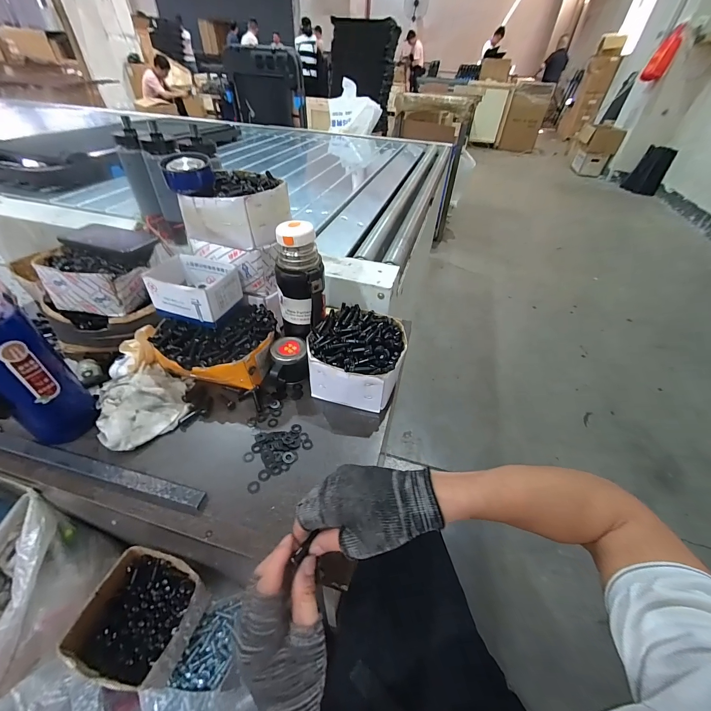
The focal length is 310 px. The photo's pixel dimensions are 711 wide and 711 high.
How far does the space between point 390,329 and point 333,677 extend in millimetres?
488

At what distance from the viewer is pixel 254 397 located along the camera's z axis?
0.501m

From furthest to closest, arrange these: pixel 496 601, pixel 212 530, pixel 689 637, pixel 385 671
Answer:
pixel 496 601, pixel 385 671, pixel 212 530, pixel 689 637

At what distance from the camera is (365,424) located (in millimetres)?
479

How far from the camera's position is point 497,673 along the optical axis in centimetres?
43.7

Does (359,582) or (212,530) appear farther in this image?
(359,582)

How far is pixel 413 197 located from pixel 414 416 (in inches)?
31.63

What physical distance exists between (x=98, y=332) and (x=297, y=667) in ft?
1.779

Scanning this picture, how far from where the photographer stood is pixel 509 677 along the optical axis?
0.860 metres

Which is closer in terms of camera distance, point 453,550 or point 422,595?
point 422,595

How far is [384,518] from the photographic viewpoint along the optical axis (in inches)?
10.86

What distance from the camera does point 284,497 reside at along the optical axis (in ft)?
1.297

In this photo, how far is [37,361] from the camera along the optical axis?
377 mm

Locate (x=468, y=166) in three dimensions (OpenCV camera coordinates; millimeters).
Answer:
(872, -1463, 2436)

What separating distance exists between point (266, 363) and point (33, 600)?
478 millimetres

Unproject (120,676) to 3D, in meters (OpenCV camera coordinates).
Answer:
(-0.310, 0.422, 0.414)

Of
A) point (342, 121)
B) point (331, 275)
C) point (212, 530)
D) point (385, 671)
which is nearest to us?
point (212, 530)

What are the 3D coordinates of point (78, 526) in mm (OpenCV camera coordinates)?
(-469, 288, 532)

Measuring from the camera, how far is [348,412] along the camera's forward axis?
0.496m

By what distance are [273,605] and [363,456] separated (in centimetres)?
20.1

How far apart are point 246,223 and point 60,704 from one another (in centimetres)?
92.7

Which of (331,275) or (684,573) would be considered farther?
(331,275)

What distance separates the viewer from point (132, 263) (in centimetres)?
53.4
